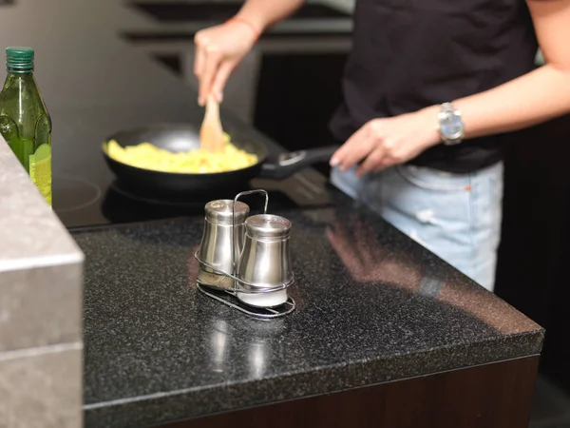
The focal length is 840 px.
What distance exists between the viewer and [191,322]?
1009mm

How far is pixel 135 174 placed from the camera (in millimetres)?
1353

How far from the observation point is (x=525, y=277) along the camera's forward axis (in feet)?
7.88

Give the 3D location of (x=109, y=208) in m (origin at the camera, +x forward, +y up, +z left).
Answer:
(1.37, 0.01, 0.29)

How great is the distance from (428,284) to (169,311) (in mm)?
364

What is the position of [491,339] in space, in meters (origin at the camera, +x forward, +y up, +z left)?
(1.01, -0.15, -0.25)

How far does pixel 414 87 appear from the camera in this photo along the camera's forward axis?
1452 mm

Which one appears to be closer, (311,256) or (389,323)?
(389,323)

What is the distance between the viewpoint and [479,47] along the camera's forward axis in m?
1.40

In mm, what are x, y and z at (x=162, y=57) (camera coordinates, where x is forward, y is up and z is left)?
(2674, 497, 388)

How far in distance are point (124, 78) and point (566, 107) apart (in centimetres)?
117

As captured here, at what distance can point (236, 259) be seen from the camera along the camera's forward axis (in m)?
1.04

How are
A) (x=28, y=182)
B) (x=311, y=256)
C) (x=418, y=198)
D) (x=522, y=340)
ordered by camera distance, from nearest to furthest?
1. (x=28, y=182)
2. (x=522, y=340)
3. (x=311, y=256)
4. (x=418, y=198)

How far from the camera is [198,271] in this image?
1157mm

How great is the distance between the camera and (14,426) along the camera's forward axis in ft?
2.52

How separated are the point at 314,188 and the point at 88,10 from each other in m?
1.52

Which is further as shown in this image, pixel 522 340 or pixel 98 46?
pixel 98 46

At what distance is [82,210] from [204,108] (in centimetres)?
64

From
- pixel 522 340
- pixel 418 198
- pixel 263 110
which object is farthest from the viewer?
pixel 263 110

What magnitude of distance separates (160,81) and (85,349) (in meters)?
1.31

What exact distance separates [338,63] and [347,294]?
178cm

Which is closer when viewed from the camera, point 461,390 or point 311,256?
point 461,390

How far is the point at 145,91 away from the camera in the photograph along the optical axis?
206 cm
